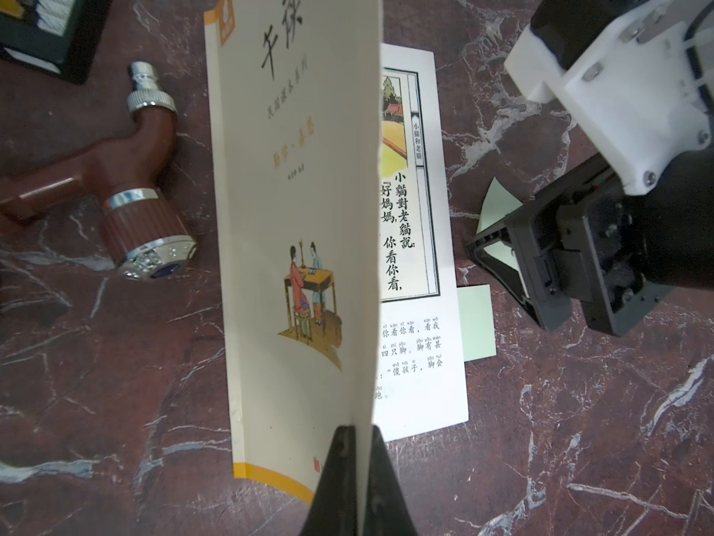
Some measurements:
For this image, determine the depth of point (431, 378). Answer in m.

0.215 m

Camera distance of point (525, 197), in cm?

24.9 cm

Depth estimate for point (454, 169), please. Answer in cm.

23.2 cm

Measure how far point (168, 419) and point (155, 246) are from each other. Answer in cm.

9.7 cm

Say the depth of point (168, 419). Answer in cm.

17.2 cm

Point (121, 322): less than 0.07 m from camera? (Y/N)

N

